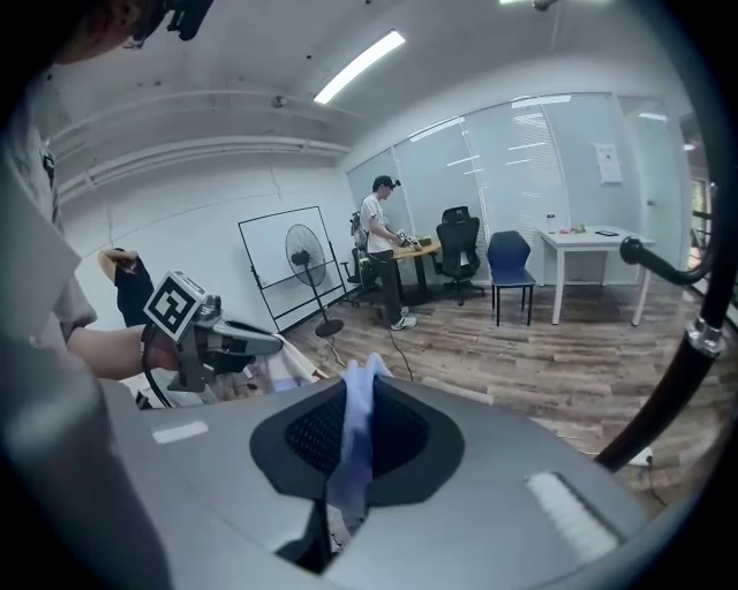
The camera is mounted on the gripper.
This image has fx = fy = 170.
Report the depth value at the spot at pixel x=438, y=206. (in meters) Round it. 2.3 m.
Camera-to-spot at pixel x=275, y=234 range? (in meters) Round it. 2.1 m.
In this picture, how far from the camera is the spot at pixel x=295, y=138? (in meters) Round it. 1.9 m.
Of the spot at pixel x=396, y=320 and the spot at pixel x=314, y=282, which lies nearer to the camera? The spot at pixel x=396, y=320.
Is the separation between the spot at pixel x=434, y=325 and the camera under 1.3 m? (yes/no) No.
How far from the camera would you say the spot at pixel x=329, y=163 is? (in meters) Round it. 2.9 m.
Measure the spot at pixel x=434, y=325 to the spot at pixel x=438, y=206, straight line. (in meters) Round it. 1.7 m.
